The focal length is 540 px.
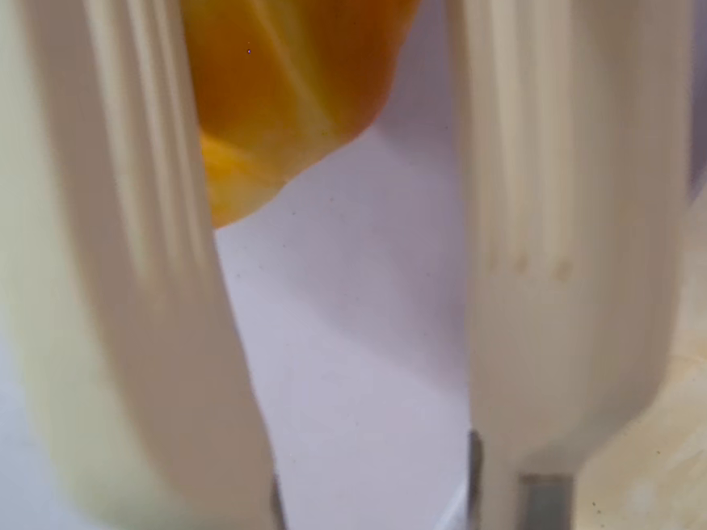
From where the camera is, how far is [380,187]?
11.4cm

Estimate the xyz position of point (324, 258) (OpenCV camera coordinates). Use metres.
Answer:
(-0.005, -0.001, 0.118)

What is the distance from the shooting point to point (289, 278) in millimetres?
118

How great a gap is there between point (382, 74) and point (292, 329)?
0.058 meters

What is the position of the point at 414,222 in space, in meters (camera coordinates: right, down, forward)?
(0.014, -0.008, 0.118)

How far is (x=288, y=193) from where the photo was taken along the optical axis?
0.363 ft

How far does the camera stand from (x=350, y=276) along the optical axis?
4.75 inches

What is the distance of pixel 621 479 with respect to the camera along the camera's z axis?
0.585ft

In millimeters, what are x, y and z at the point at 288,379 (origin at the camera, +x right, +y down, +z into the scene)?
(-14, 25, 129)

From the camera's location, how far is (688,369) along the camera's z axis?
0.162 m

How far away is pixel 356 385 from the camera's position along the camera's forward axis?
0.133 meters

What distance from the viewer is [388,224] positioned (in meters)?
0.117

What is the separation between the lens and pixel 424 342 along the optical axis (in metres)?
0.131
